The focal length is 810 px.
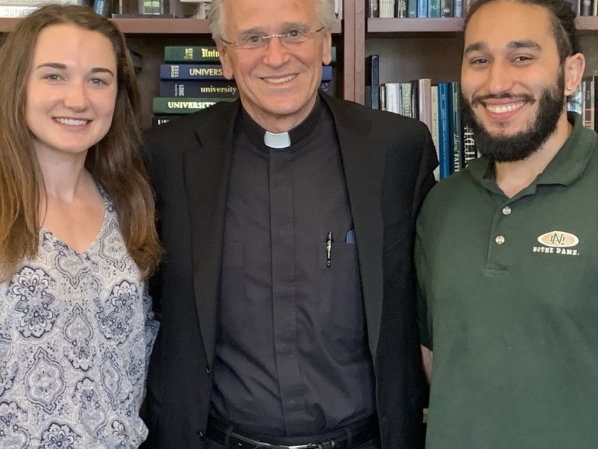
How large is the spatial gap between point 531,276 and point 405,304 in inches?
15.3

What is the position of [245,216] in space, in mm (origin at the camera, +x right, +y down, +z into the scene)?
(-120, -19, 1802)

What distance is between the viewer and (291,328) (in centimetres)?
173

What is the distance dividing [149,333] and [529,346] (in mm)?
823

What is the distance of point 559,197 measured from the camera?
1478 mm

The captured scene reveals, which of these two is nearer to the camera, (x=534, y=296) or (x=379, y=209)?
(x=534, y=296)

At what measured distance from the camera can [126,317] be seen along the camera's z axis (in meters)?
1.57

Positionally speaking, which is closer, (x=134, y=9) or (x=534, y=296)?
(x=534, y=296)

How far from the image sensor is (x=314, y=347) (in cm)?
173

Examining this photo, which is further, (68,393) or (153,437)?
(153,437)

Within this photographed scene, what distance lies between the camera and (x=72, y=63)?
1.56 meters

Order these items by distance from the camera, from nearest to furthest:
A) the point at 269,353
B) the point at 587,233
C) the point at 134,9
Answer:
1. the point at 587,233
2. the point at 269,353
3. the point at 134,9

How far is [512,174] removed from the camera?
157 centimetres

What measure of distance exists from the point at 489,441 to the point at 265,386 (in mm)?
481

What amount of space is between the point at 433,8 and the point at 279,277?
807 millimetres

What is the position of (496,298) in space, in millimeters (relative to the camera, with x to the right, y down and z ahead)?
(365, 137, 1487)

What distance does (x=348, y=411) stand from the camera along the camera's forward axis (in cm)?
171

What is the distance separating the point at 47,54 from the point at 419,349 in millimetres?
1021

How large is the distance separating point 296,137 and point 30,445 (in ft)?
2.80

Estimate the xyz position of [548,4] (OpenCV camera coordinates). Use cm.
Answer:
(49, -43, 157)

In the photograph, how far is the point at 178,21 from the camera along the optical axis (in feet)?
6.61

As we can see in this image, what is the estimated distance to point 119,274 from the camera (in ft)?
5.17

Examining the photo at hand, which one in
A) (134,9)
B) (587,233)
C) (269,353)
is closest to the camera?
(587,233)
